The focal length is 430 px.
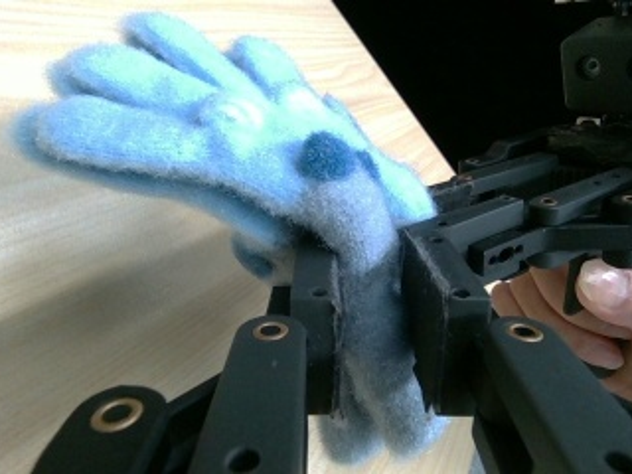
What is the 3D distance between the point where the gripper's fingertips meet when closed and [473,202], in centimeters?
6.0

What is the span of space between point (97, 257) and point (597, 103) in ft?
0.658

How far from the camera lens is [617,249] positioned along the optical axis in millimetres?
121

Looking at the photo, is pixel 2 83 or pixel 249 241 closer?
pixel 249 241

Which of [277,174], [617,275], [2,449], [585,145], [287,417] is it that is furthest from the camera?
[585,145]

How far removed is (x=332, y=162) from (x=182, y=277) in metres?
0.104

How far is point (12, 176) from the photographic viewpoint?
148 millimetres

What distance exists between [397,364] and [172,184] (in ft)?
0.208

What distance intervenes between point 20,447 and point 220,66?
0.369ft

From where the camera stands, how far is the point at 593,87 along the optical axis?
16.5cm

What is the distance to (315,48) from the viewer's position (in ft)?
1.181

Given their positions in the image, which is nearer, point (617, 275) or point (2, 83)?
point (617, 275)

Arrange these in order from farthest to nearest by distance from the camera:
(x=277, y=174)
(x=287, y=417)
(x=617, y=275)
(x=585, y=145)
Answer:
(x=585, y=145)
(x=617, y=275)
(x=277, y=174)
(x=287, y=417)

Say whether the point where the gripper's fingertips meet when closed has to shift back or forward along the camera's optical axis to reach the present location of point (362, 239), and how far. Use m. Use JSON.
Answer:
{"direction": "back", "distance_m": 0.018}

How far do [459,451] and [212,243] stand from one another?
6.95 inches

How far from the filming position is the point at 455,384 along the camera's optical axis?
77 mm

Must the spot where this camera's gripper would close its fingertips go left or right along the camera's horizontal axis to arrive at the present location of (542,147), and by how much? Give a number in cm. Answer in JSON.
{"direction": "right", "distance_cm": 8.2}

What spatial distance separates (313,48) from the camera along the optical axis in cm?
35.8

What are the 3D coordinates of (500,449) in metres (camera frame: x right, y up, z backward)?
(0.028, -0.033, -0.065)

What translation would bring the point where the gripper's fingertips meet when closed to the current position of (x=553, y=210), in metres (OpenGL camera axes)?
(0.053, 0.014, -0.008)

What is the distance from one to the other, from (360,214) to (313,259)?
1.4 cm

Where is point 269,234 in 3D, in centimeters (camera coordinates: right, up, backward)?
(-1.1, 0.1, -10.0)

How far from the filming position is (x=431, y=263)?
8.2 centimetres

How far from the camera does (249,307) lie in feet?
0.617

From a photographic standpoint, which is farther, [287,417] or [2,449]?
[2,449]

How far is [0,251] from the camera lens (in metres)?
0.135

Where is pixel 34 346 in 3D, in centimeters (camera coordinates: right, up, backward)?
(-8.3, -3.3, -12.9)
